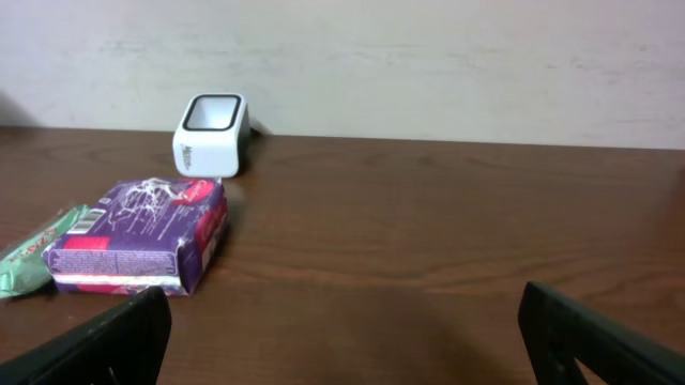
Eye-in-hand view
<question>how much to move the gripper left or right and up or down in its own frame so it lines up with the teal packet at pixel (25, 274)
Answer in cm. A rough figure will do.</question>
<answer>left by 26; down by 11</answer>
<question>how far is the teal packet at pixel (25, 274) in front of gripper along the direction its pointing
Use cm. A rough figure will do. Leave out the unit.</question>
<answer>15</answer>
